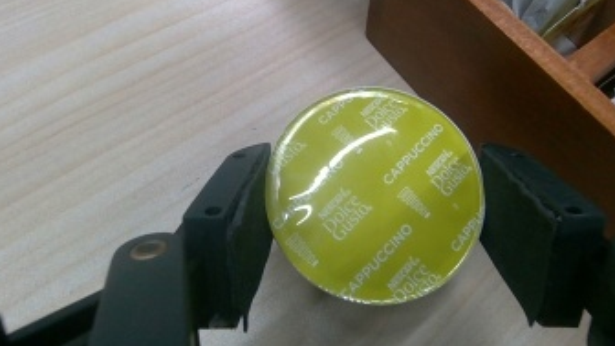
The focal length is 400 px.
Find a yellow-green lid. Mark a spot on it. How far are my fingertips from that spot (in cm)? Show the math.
Where the fingertips would meet: pixel (370, 174), depth ≈ 11.4 cm
Yellow-green lid: pixel (376, 200), depth ≈ 8.8 cm
Forward = object depth - fingertip depth = 8.8 - 11.4 = -2.6 cm
Right of the fingertips ≈ -0.1 cm
Down from the fingertips ≈ 0.4 cm
Straight-line distance = sqrt(forward^2 + right^2 + down^2) = sqrt((-2.6)^2 + (-0.1)^2 + 0.4^2) = 2.6 cm
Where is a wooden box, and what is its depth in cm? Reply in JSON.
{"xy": [518, 94], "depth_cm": 10.4}
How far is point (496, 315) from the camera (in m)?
0.119
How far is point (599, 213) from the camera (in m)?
0.068
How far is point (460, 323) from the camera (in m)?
0.118
